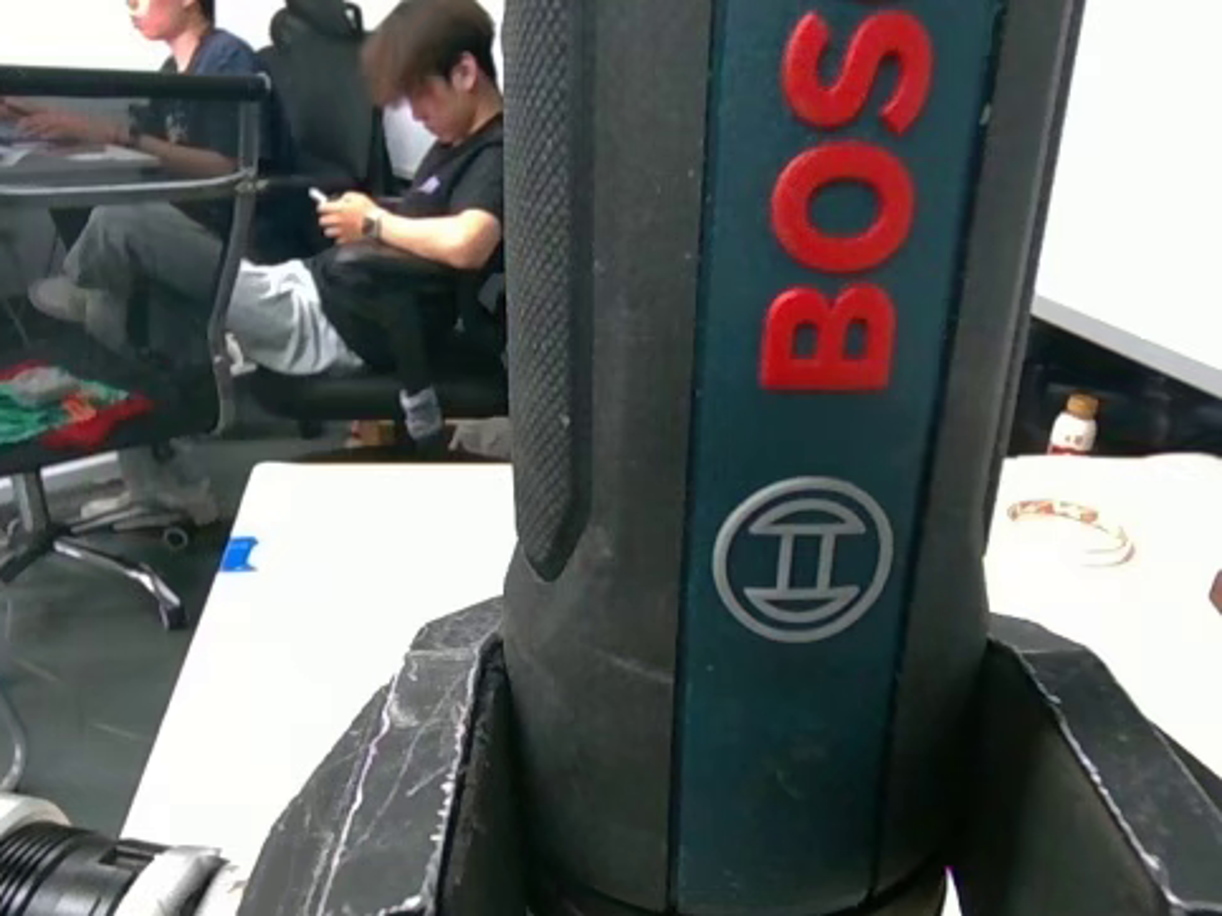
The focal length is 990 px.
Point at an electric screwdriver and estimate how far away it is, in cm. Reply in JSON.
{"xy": [788, 122], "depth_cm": 5.6}
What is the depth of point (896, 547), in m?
0.065
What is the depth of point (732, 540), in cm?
6.3
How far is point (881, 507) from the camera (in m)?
0.063
